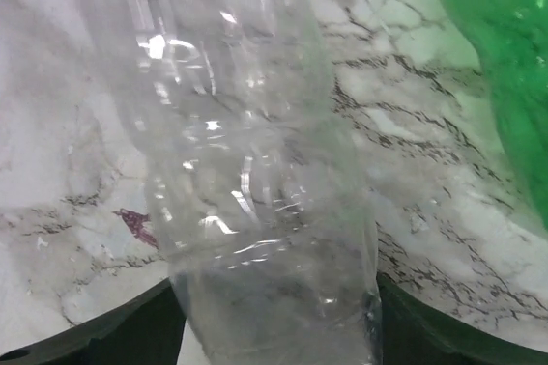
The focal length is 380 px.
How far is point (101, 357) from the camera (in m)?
0.09
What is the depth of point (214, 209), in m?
0.15
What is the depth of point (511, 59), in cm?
12.5
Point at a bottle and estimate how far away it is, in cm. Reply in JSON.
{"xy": [221, 82], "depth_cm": 14.2}
